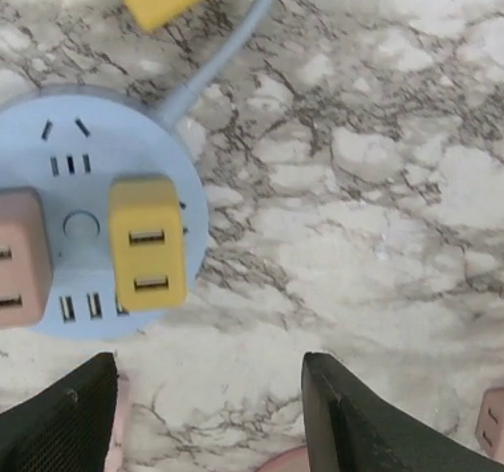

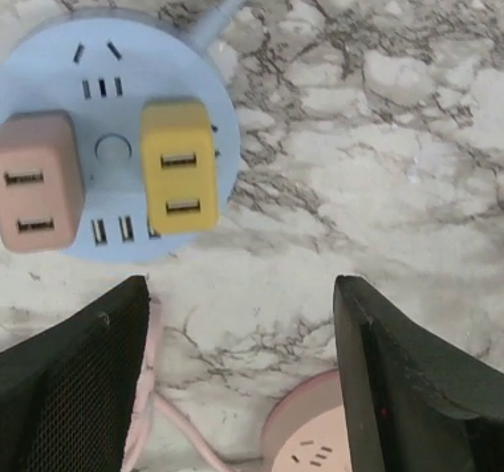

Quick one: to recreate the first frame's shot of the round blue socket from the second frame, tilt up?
yes

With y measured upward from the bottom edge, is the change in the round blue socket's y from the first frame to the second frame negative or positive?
positive

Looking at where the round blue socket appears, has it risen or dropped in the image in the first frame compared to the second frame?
dropped

